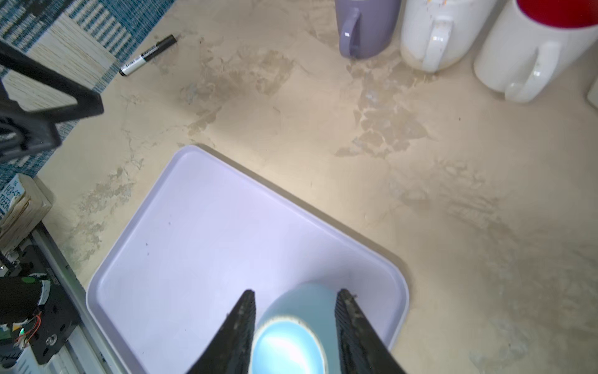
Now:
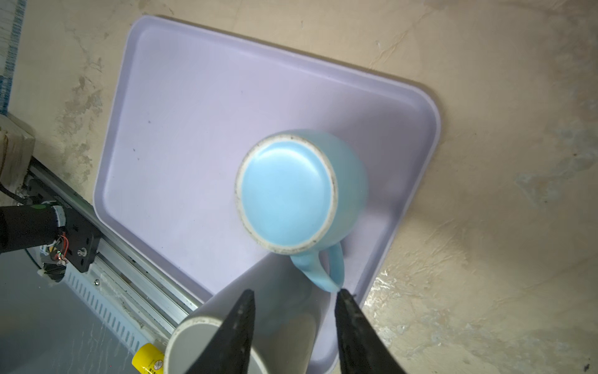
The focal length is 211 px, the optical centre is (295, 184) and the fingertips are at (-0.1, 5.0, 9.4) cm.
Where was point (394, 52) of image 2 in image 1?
[377, 225]
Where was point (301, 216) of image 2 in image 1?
out of view
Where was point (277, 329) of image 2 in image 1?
out of view
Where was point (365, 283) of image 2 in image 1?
out of view
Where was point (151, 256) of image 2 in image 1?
[128, 361]
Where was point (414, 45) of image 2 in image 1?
[391, 225]
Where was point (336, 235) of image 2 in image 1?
out of view
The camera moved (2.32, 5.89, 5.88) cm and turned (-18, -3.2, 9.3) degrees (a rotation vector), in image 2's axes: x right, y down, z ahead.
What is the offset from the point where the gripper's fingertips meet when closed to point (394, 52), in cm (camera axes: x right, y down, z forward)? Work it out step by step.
Same point in image 1: (377, 225)
Lens distortion: small, but non-square pixels can throw off triangulation
Depth by eye ~ 18.3 cm
Right of the camera ~ 8.6 cm
Down from the camera ~ -10.8 cm
From the fingertips = (right, down, depth) - fingertips = (8.6, -10.8, 18.3) - (-0.1, 5.0, 9.4) = (8.7, -15.8, 8.9) cm
Is that point where the fingertips would close? no
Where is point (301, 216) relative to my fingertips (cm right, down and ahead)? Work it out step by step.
Same point in image 1: out of view, so can't triangulate
Depth by eye ~ 10.3 cm
Right of the camera = (x - centre x) * depth / focal length = (301 - 295) * 10.3 / 211 = 0.3 cm
Down from the camera = (y - centre y) * depth / focal length = (216 - 184) * 10.3 / 211 = 1.6 cm
From the fingertips = (right, down, depth) - fingertips = (0.3, 1.6, 10.3) - (-0.1, 5.0, 9.4) = (0.4, -3.4, 0.9) cm
Is that point where the fingertips would close? no
